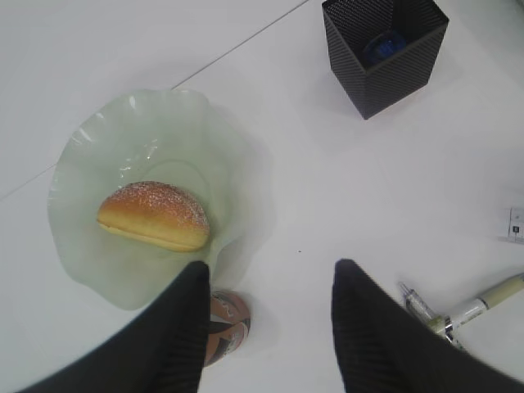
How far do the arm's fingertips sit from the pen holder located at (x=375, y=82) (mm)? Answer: 261 millimetres
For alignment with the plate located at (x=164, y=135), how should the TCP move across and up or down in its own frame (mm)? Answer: Left 112 millimetres, then down 38 millimetres
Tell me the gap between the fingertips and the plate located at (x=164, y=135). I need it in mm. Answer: 353 millimetres
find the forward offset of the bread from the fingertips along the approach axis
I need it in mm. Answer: 240 millimetres
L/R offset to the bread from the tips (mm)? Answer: Left 102 millimetres
